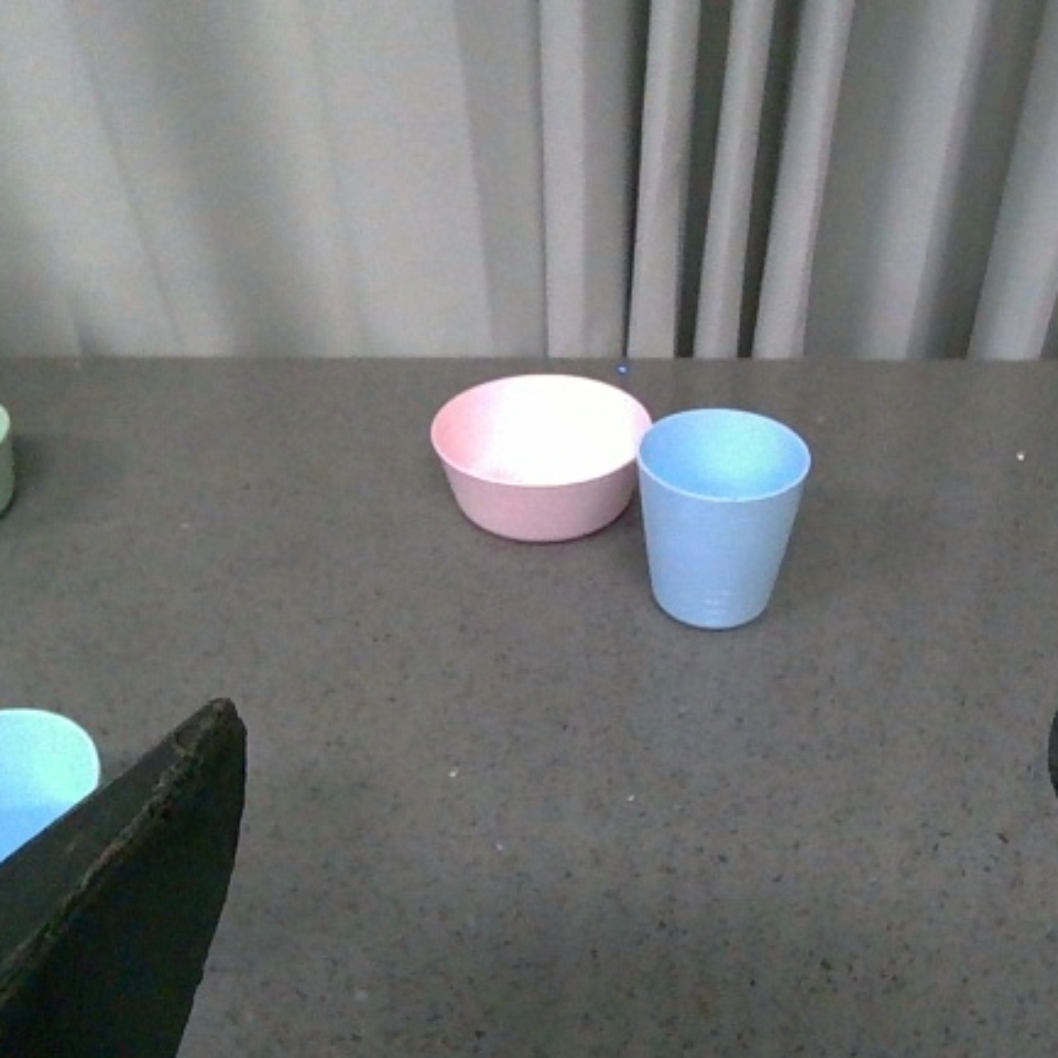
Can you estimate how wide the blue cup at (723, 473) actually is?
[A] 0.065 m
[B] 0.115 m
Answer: [A] 0.065 m
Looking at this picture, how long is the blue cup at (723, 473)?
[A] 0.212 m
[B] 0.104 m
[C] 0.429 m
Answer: [B] 0.104 m
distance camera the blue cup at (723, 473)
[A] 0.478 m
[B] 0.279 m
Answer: [A] 0.478 m
